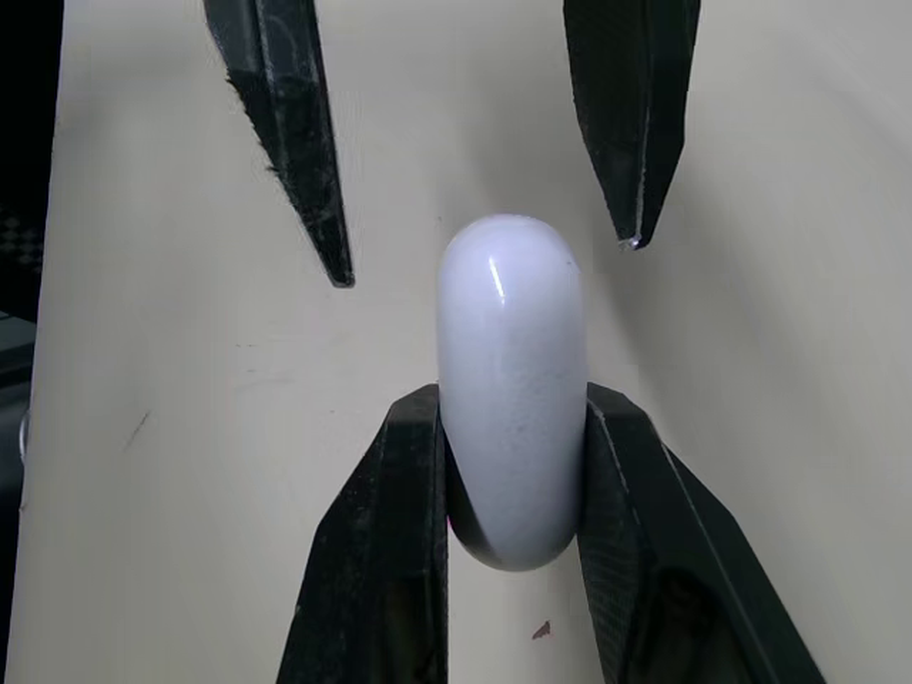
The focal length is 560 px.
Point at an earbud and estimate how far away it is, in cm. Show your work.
Pixel: (510, 331)
Edges: (512, 215), (512, 569)
Apparent span = 569 - 215 = 354 px
Physical span ≈ 4.8 cm
Depth = focal length × physical span / apparent span = 560 × 4.8 / 354 = 7.6 cm
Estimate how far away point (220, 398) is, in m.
0.207
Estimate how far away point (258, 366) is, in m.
0.210
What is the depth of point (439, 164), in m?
0.236
